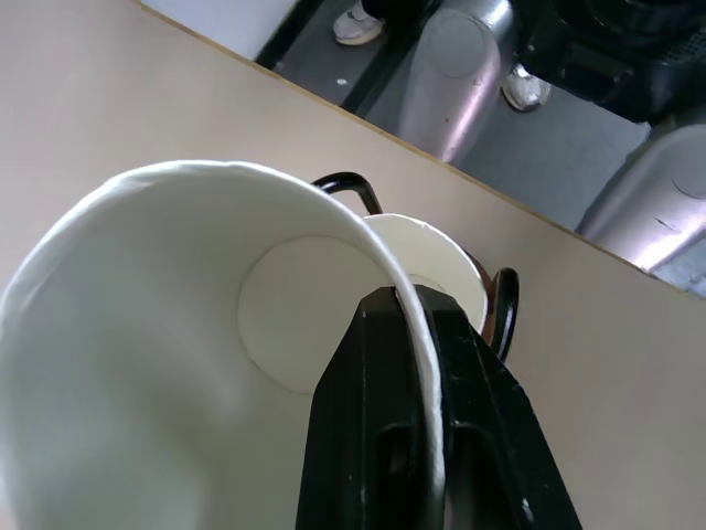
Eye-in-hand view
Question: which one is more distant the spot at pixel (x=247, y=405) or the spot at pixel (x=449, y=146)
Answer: the spot at pixel (x=449, y=146)

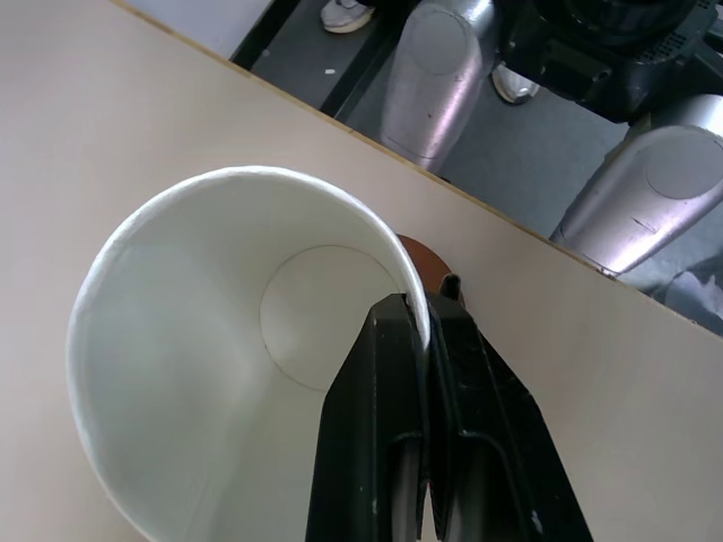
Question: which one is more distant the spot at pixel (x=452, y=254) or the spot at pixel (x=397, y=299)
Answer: the spot at pixel (x=452, y=254)

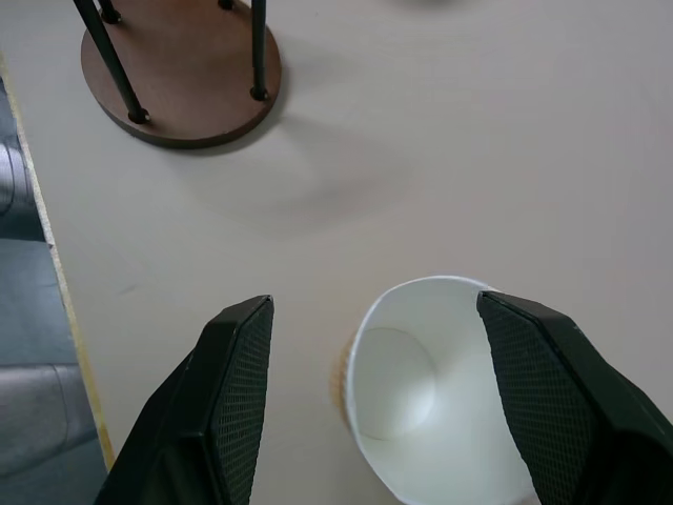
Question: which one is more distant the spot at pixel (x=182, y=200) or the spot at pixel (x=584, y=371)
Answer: the spot at pixel (x=182, y=200)

